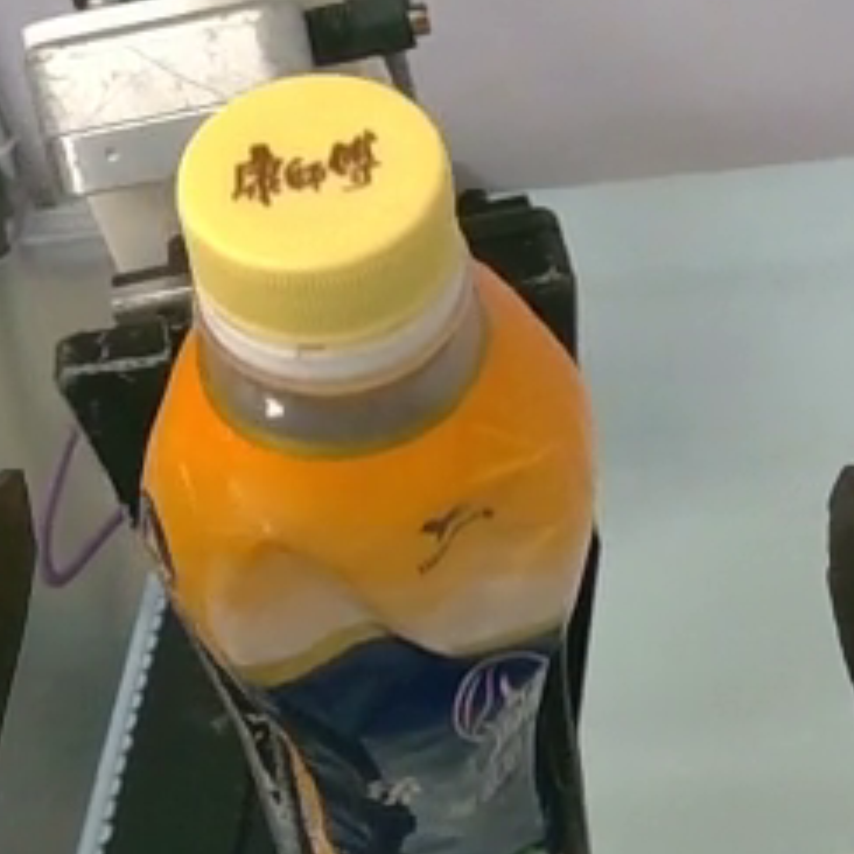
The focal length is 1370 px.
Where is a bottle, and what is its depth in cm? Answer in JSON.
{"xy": [372, 435], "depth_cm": 15.8}
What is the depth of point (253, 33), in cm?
20.0
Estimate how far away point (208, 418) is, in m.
0.165
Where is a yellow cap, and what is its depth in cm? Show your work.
Location: (320, 180)
Edges: (186, 235), (452, 190)
Apparent size = sqrt((452 - 186)^2 + (235 - 190)^2) = 270 px
Physical size ≈ 2.8 cm
Depth = focal length * physical size / apparent size = 1370 * 2.8 / 270 = 14.2 cm
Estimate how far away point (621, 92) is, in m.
0.903
